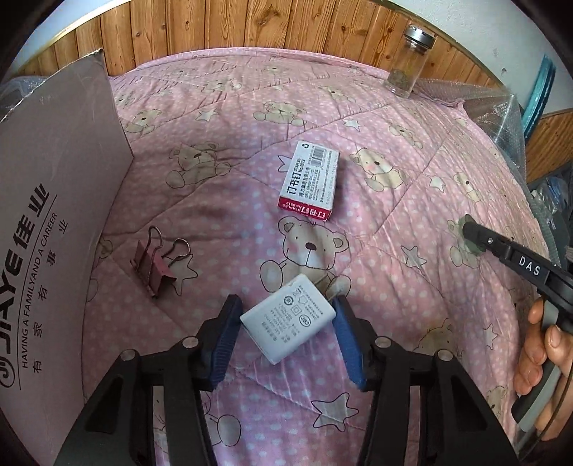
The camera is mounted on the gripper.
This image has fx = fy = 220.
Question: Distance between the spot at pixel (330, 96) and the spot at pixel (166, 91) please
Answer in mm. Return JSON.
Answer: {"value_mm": 255}

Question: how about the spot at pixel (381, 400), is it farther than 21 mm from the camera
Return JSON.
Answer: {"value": true}

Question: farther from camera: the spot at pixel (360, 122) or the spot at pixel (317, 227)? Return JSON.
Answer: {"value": "spot at pixel (360, 122)"}

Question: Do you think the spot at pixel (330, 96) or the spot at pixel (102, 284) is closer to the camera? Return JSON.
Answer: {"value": "spot at pixel (102, 284)"}

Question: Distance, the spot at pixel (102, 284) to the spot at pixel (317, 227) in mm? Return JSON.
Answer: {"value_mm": 161}

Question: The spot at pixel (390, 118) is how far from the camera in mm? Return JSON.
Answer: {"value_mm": 276}

